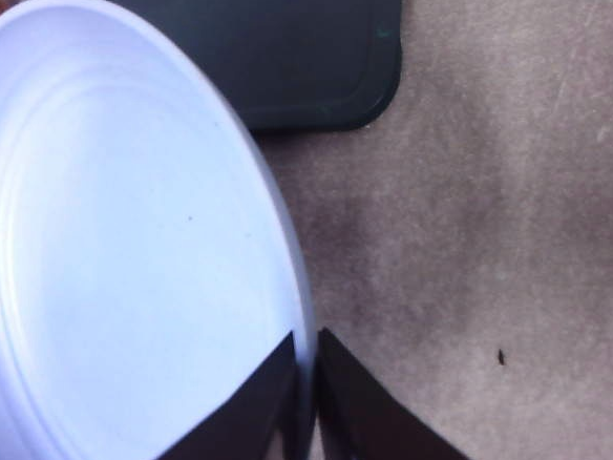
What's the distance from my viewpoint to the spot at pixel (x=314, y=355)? The estimated depth of the spot at pixel (x=314, y=355) from the camera is 107 millimetres.
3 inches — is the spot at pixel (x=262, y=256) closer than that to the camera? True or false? False.
